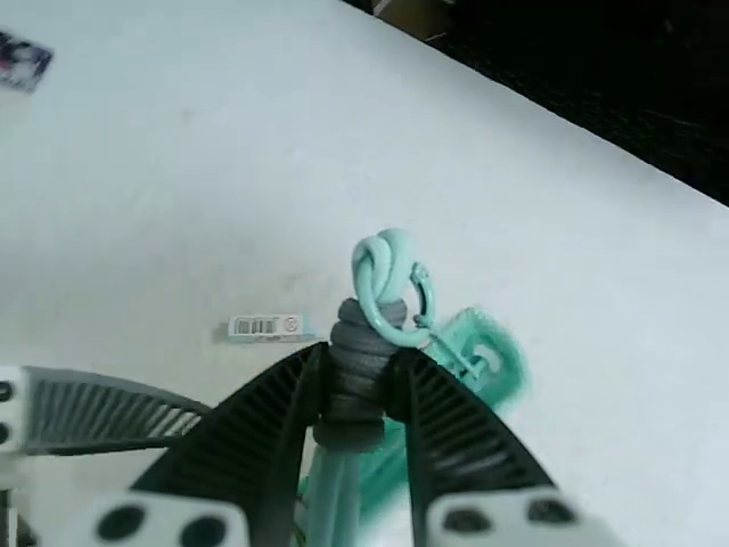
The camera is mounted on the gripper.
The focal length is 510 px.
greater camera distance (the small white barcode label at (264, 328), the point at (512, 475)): the small white barcode label at (264, 328)
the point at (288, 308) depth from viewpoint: 14.6 inches
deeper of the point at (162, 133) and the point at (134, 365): the point at (162, 133)
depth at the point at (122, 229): 15.0 inches
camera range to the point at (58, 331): 13.6 inches
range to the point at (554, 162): 18.0 inches
